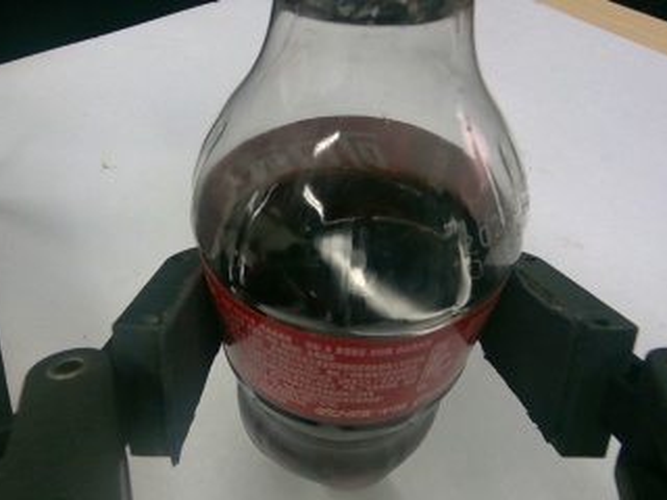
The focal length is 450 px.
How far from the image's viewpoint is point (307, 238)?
0.070 meters

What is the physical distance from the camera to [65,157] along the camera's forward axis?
30.4cm

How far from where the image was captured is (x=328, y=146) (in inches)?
2.79

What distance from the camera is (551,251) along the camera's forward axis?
24.2 centimetres

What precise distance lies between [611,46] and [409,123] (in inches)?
15.25

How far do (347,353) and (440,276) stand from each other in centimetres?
1.9

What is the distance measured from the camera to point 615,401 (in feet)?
0.241

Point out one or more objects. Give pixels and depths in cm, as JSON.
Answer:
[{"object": "label", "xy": [336, 365], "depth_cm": 7.4}]

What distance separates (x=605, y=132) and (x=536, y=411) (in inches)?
10.94

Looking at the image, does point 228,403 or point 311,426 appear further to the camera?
point 228,403

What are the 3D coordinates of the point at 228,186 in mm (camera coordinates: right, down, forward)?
(-18, -11, 77)

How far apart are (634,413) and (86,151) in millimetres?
337

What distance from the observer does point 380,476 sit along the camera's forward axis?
0.416 ft

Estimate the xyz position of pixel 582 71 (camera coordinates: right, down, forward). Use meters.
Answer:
(0.185, -0.133, 0.347)

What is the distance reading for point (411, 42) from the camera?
0.208 feet

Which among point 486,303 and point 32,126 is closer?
point 486,303

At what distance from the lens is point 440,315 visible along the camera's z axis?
0.238ft

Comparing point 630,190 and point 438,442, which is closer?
point 438,442
